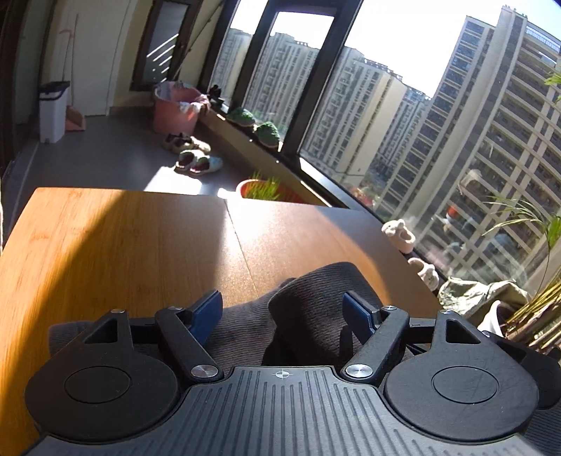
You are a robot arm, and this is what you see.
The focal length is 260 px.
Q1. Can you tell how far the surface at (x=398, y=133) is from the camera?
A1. 1.03 meters

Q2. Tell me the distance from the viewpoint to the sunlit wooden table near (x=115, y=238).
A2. 0.20 meters

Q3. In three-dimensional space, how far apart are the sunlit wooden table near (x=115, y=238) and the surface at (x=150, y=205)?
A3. 0.07 meters

